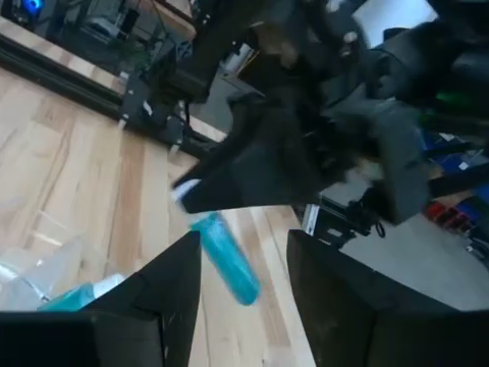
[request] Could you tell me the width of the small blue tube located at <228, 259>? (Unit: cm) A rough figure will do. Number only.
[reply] 2
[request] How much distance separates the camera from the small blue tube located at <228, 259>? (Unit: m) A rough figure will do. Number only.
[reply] 0.21
